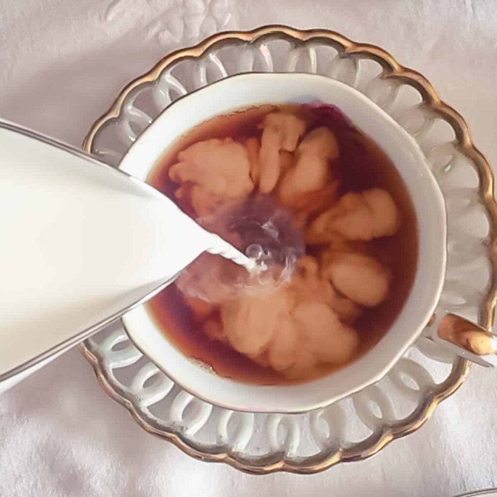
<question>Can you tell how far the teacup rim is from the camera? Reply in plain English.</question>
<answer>Its depth is about 35.8 centimetres.</answer>
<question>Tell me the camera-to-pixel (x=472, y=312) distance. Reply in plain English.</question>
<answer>I'd say 35.3 centimetres.</answer>
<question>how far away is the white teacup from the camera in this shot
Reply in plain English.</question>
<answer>Estimated at 34.9 centimetres.</answer>
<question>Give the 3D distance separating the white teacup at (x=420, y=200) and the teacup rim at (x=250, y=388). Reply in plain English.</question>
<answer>I'd say 7.5 centimetres.</answer>
